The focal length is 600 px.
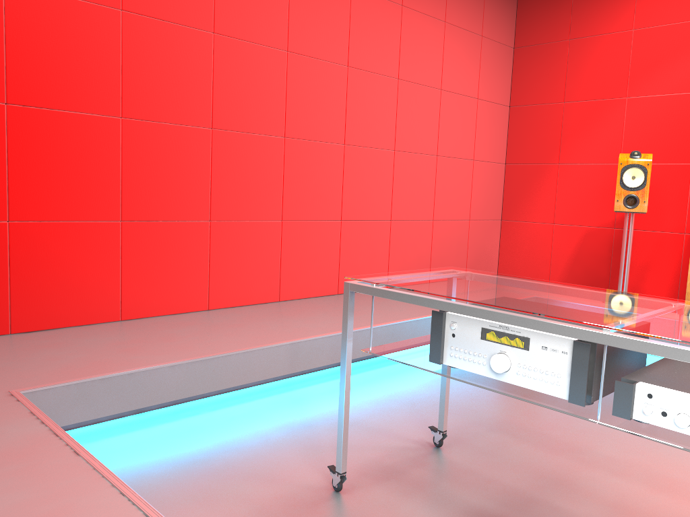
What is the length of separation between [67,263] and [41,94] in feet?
2.50

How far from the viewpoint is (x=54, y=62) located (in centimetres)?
264

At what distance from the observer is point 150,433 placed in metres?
2.26

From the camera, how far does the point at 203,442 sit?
2206mm

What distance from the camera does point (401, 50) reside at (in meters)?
4.21

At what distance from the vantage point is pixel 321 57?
3.71m

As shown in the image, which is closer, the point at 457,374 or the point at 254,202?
the point at 457,374

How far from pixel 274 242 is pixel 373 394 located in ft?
4.00

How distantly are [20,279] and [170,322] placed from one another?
2.32 feet

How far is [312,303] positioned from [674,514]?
2274mm

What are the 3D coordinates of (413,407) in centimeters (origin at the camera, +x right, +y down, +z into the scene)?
(31, 67, 267)

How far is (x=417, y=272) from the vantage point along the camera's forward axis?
1.97m

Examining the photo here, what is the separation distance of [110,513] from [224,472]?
0.75m

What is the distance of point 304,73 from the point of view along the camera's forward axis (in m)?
3.63

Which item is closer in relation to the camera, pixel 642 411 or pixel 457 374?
pixel 642 411

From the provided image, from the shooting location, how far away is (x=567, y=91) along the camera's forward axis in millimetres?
4880

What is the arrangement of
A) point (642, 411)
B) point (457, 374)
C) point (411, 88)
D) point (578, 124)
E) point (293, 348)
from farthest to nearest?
point (578, 124) > point (411, 88) > point (293, 348) > point (457, 374) > point (642, 411)

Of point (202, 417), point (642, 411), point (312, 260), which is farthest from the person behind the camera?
point (312, 260)

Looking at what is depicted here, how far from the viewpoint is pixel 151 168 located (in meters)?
3.01

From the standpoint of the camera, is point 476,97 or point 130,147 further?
point 476,97

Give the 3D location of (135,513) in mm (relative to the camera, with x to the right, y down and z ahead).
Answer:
(-442, 538, 1262)

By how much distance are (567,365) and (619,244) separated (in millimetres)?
3686

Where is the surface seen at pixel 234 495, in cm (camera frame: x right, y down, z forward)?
(-34, 73, 184)
